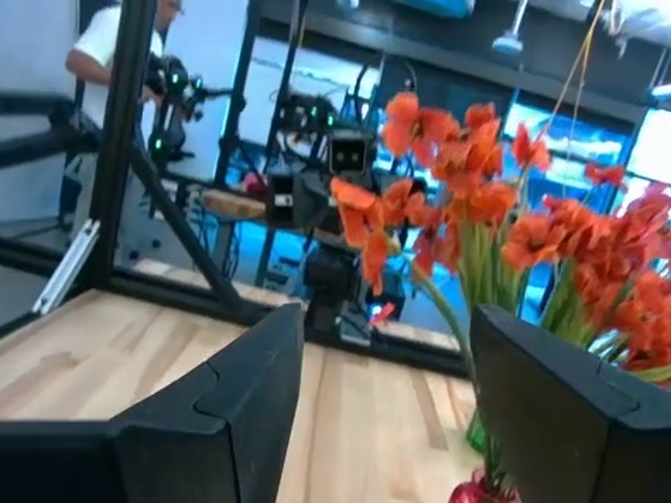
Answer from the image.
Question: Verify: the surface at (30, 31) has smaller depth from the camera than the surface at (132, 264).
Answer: no

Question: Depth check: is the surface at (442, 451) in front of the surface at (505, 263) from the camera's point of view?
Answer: no

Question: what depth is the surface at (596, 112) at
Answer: approx. 4.3 meters

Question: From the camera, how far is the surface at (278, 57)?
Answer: approx. 4.0 meters

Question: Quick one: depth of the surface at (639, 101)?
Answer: approx. 4.2 meters

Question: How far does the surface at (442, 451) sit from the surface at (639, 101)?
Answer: approx. 4.9 meters

